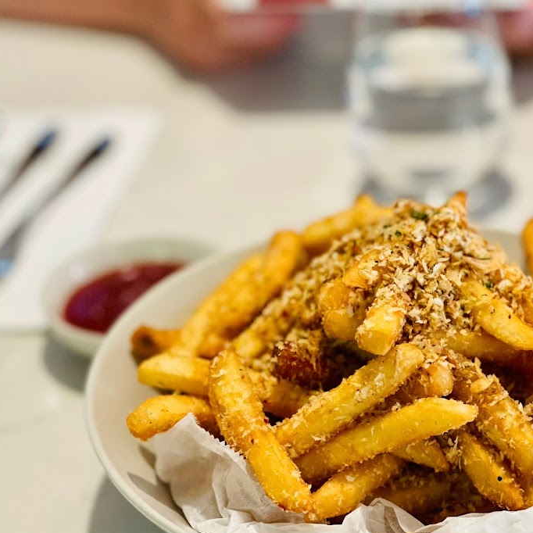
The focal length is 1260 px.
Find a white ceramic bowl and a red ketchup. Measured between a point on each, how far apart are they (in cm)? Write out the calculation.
White ceramic bowl: at (99, 266), depth ≈ 60.2 cm
Red ketchup: at (114, 295), depth ≈ 58.7 cm
Gap in the image plane ≈ 1.6 cm
Depth gap = 60.2 - 58.7 = 1.5 cm
Total distance = √(gap in the image plane² + depth gap²) = √(1.6² + 1.5²) = 2.2 cm
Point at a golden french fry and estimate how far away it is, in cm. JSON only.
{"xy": [385, 434], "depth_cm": 42.0}
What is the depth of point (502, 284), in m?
0.448
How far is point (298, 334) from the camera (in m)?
0.468
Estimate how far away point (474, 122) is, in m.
0.642
